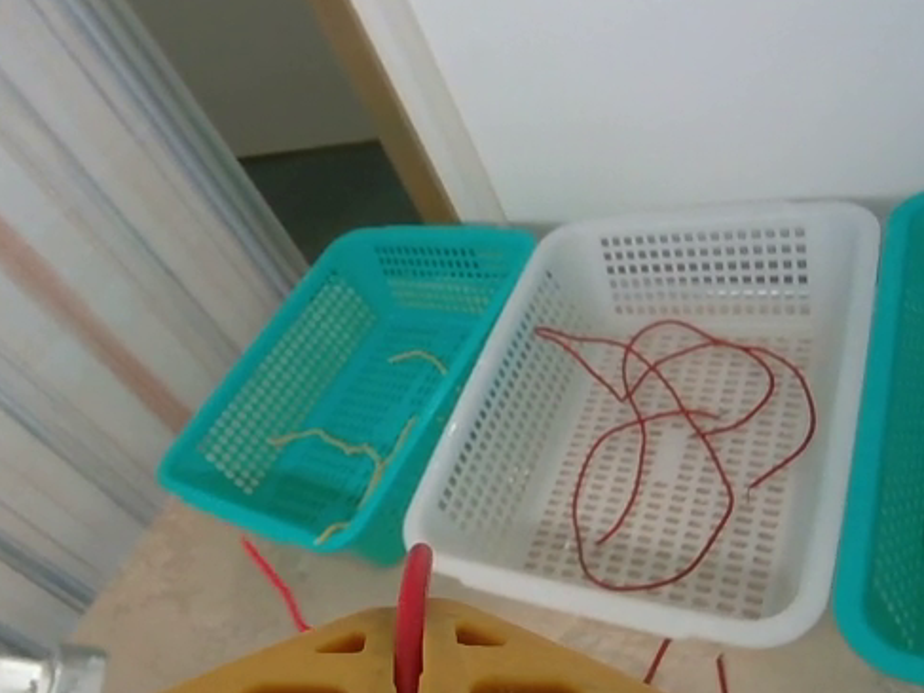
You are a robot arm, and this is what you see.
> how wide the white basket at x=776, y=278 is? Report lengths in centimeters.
My estimate is 26.3 centimeters.
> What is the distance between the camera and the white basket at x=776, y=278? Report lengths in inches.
Looks like 23.7 inches.
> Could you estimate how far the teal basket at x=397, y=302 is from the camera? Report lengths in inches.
That's 33.6 inches.
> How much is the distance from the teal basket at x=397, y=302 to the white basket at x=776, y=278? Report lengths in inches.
Best guess: 15.7 inches.
